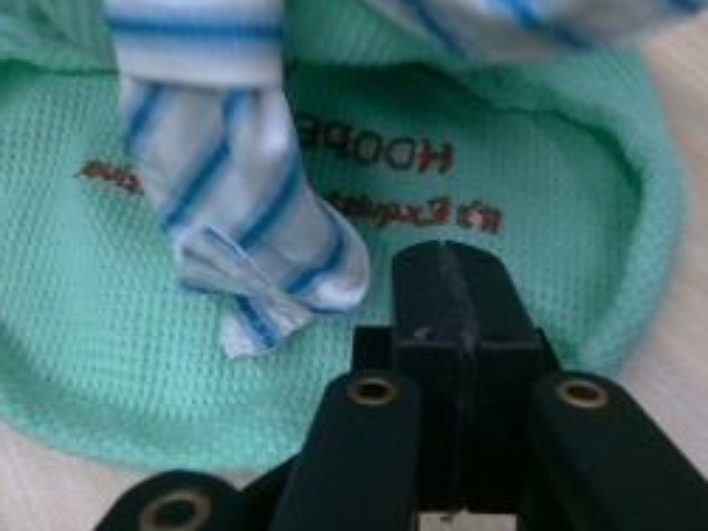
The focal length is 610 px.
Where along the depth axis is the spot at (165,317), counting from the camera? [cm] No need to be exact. 14 centimetres.
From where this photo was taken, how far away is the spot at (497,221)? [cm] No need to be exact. Roughly 14 centimetres.
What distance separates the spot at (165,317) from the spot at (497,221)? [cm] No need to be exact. I'd say 8 centimetres.
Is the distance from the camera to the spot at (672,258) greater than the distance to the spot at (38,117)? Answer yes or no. No.
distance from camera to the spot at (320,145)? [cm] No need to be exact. Roughly 15 centimetres.
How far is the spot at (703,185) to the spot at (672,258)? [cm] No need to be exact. Just about 2 centimetres.
